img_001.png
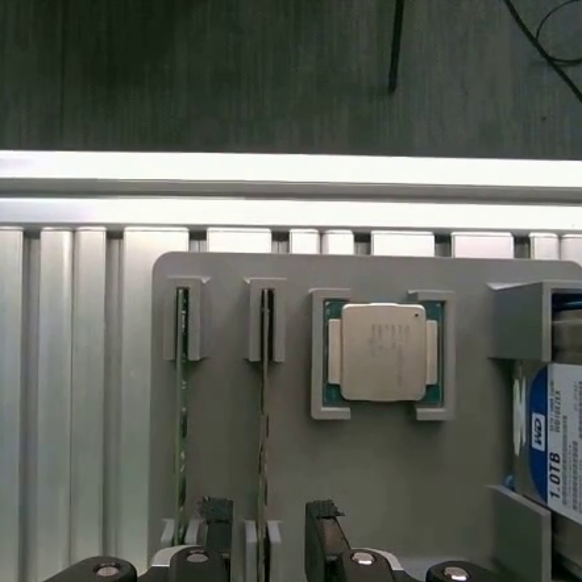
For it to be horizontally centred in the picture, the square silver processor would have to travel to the left.
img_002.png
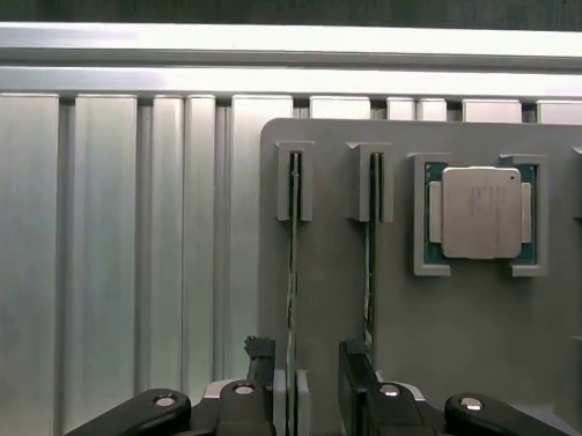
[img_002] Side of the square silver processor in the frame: right.
